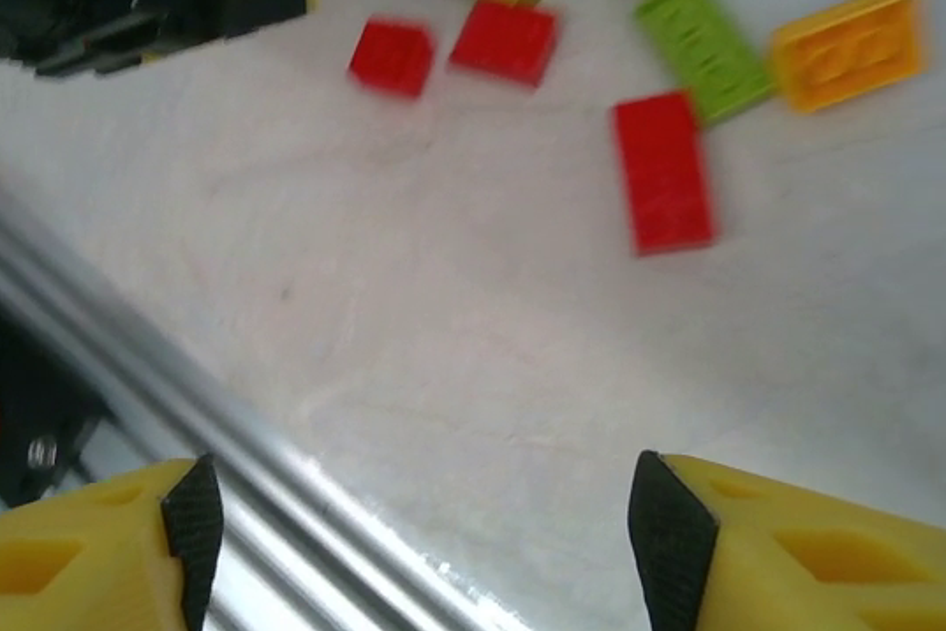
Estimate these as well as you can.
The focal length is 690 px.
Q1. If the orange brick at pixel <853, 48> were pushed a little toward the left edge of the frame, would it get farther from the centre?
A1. no

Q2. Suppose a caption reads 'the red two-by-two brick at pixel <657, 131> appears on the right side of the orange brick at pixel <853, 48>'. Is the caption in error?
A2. yes

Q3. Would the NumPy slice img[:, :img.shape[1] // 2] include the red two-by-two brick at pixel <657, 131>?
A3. no

